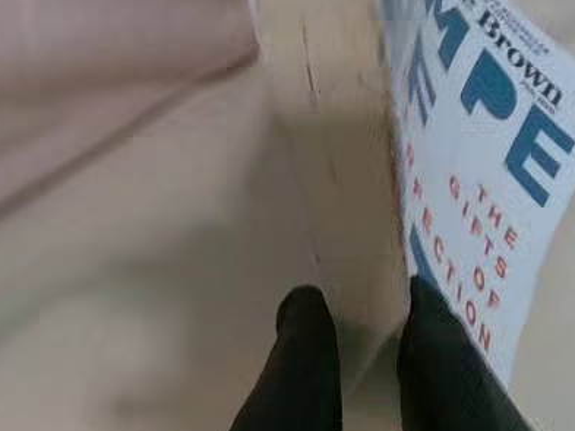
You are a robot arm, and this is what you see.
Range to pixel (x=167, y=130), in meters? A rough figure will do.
about 0.25 m
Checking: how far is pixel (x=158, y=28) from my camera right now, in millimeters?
about 214 mm
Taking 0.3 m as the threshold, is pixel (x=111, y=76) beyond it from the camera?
no
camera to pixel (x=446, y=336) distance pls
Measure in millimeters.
about 79 mm
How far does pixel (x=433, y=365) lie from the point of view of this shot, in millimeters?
about 74 mm
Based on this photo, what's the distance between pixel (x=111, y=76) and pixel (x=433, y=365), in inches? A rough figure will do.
about 7 in
